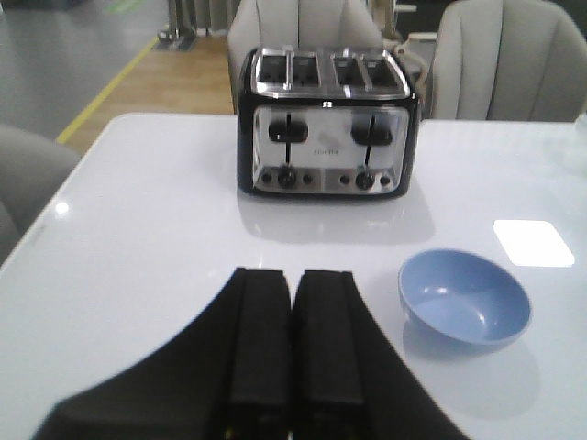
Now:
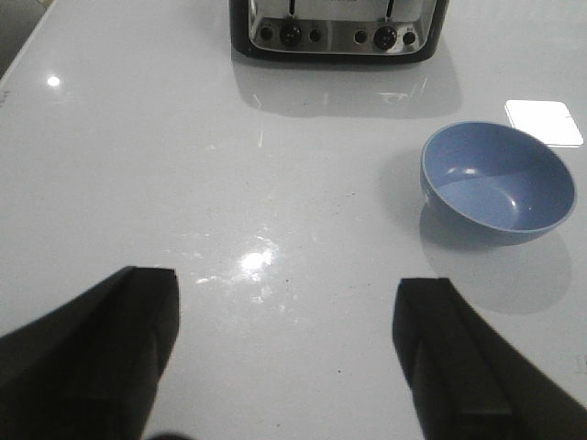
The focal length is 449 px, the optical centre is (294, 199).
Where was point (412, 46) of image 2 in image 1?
[387, 187]
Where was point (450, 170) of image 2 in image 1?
[425, 290]
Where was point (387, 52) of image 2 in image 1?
[367, 192]
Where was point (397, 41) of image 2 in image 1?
[375, 183]
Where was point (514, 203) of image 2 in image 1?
[481, 318]
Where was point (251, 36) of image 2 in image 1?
[254, 180]
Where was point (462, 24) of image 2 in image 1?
[430, 167]
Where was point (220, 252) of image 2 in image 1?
hidden
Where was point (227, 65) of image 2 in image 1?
[233, 201]
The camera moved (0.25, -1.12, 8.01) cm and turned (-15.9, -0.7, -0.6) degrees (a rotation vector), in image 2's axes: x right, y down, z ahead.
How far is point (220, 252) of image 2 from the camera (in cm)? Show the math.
Match in image 1: hidden, so can't triangulate
Depth by eye ~ 41.2 cm
